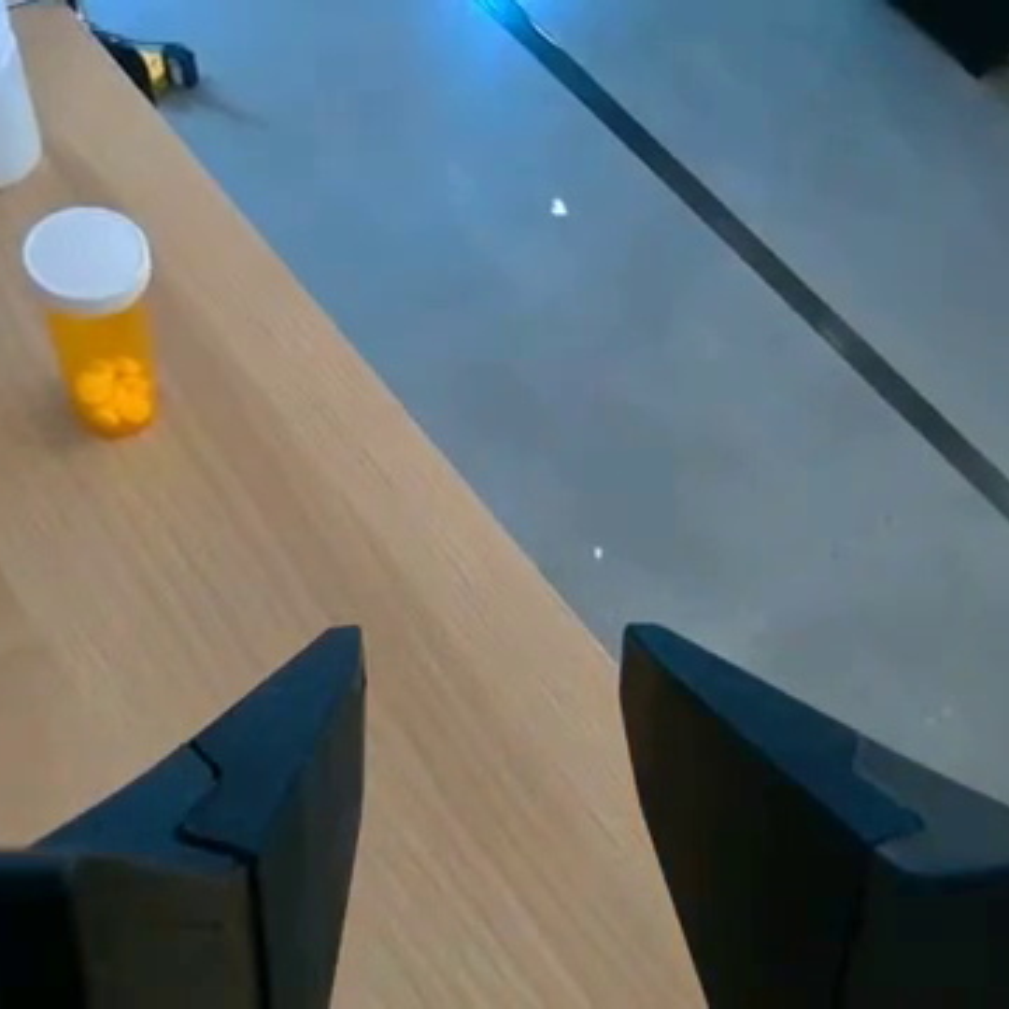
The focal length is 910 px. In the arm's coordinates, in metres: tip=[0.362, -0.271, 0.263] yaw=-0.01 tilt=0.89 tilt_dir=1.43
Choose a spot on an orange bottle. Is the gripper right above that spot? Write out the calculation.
Orange bottle: pixel (91, 315)
Where the gripper would land: (383, 837)
Gap right in the image ≈ -0.075 m
Gap up in the image ≈ 0.097 m
Image right, in the arm's axes = (cos(yaw), sin(yaw)) = (cos(-0.01), sin(-0.01)) = (1.000, -0.010)
Image up, in the arm's axes = (-sin(yaw), cos(yaw)) = (0.010, 1.000)
Move = gap right × image right + gap up × image up = -0.075 × (1.000, -0.010) + 0.097 × (0.010, 1.000) = (-0.074, 0.098) m
Goal = tip + move = (0.362, -0.271) + (-0.074, 0.098) = (0.288, -0.173) m
Length of the move = √((-0.074)² + 0.098²) = 0.123 m
Lined up (within 0.02 m)? 0.123 ≥ 0.02, so no
